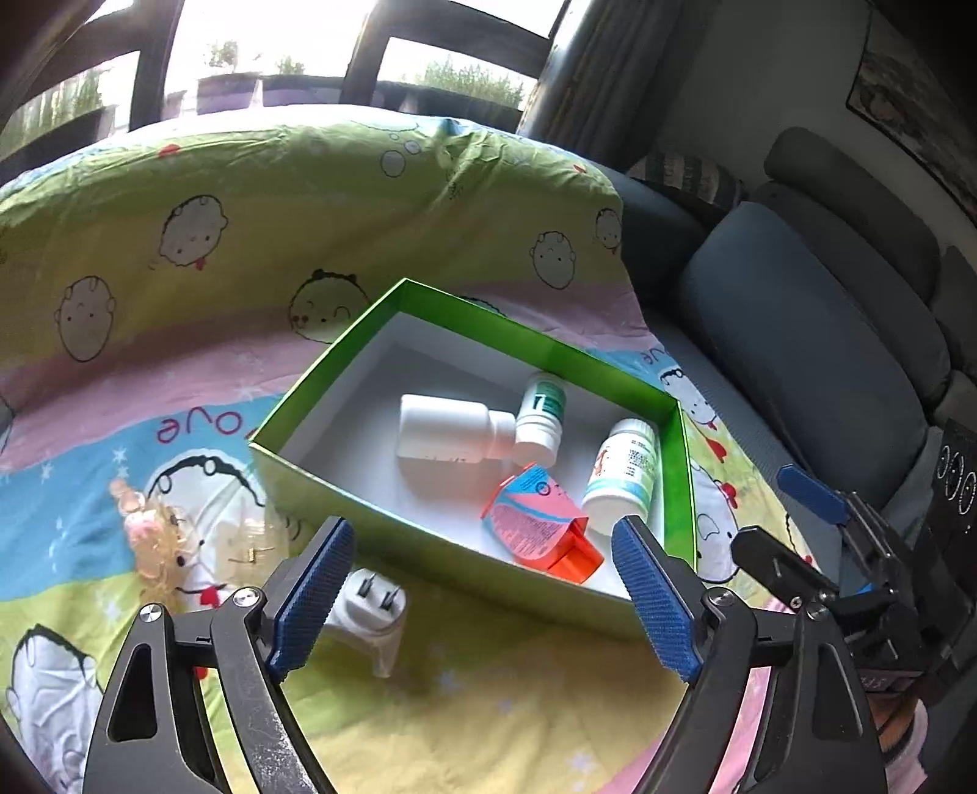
A crop window starts centred on the image; to bring it closer to the green cardboard box at (323, 447), should it slide right or left?
Left.
Sharing only one half of the picture, right or left, which half would mostly show the green cardboard box at (323, 447)?
Left.
